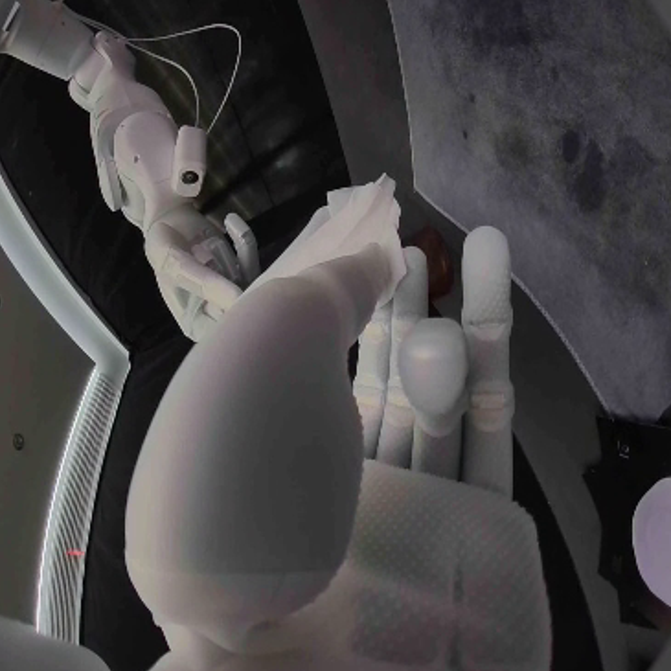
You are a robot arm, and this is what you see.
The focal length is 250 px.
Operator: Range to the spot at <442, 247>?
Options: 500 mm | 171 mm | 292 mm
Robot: 292 mm
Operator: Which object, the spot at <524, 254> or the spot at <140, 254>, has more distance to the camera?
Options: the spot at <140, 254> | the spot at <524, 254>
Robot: the spot at <140, 254>
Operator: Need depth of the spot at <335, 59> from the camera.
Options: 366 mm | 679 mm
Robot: 366 mm
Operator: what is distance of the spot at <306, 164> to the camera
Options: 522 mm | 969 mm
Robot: 969 mm
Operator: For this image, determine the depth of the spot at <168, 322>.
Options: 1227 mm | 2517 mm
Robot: 1227 mm
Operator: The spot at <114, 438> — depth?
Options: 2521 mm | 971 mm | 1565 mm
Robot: 971 mm
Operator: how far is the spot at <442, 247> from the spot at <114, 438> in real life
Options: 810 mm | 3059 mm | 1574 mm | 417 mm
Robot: 1574 mm
